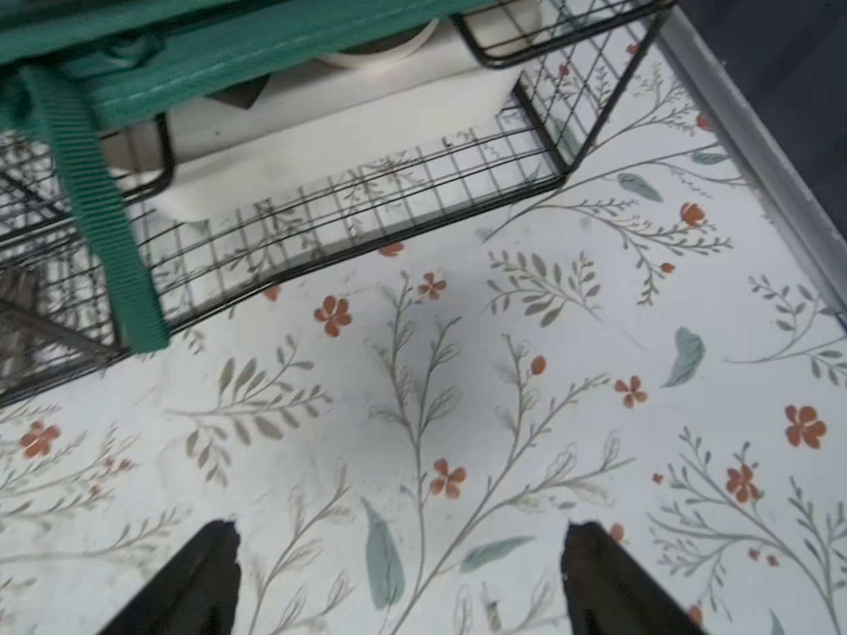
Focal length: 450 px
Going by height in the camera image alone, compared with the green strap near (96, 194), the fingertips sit lower.
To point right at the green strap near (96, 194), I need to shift 79 millimeters left and 56 millimeters up.
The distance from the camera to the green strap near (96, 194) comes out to 115 millimeters.
